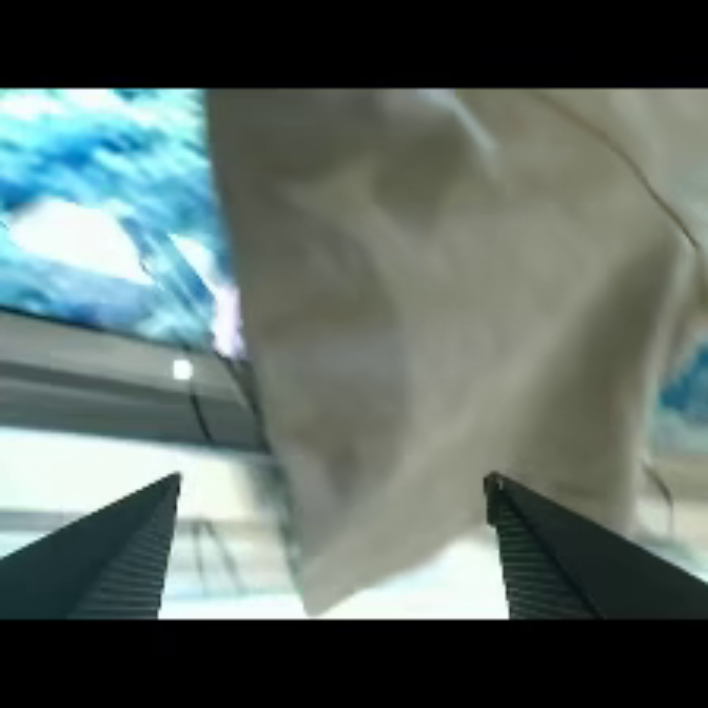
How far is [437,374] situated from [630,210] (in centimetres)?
7.8

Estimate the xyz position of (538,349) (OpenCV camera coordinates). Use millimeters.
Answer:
(68, -6, 246)

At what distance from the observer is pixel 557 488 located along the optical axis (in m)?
0.28

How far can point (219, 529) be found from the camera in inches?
9.59

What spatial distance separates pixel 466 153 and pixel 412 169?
15 mm

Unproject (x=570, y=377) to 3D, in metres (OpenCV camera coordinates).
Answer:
(0.082, 0.004, 0.259)

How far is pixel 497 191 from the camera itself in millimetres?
200

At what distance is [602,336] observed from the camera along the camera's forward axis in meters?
0.25

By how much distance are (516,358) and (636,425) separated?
55 mm

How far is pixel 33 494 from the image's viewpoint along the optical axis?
0.665 ft

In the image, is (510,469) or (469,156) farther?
(510,469)

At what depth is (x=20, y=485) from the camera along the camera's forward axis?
0.653 feet

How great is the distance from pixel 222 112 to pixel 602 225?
0.408 ft

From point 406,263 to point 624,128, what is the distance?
0.07 m

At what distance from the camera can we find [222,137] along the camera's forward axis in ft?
0.56

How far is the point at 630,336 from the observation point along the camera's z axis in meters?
0.25

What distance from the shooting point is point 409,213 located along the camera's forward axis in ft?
0.62

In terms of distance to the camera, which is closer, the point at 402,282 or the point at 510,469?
the point at 402,282

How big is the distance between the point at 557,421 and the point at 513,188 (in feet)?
0.32

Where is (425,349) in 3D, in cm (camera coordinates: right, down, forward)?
(2.7, -0.5, 21.7)
